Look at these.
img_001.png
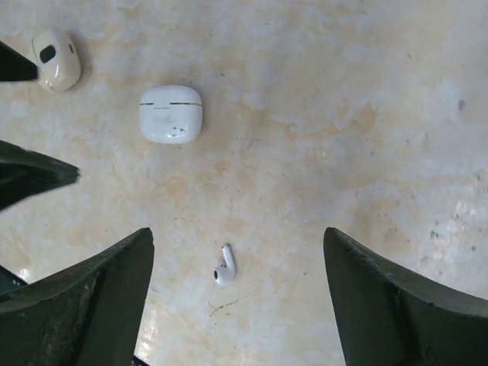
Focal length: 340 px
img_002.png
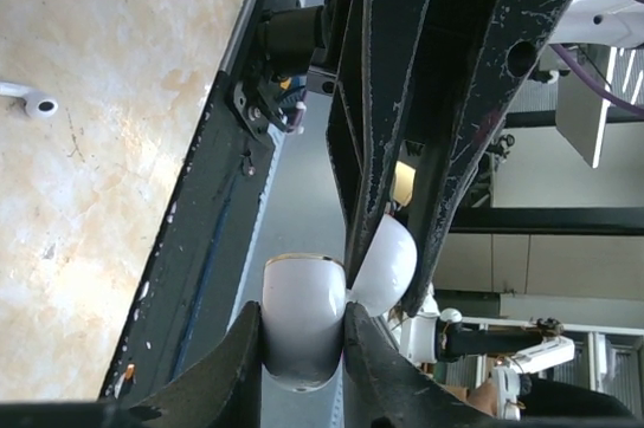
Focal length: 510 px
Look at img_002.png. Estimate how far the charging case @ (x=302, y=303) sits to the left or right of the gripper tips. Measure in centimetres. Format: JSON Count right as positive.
{"right_cm": -0.1}
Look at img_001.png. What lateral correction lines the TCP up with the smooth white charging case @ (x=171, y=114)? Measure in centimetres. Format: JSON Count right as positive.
{"right_cm": -5.4}
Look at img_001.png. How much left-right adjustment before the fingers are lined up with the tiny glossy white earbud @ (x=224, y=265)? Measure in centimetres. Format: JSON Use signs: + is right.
{"right_cm": -1.5}
